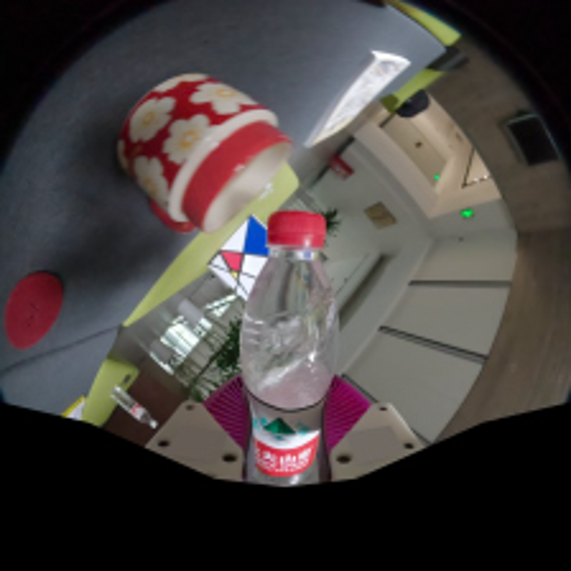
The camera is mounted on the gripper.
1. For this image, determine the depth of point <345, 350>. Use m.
4.382
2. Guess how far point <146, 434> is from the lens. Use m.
3.303
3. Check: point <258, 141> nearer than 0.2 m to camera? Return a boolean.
true
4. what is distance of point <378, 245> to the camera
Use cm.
620.8
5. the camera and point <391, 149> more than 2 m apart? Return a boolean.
true
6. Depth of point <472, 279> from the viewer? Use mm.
2745
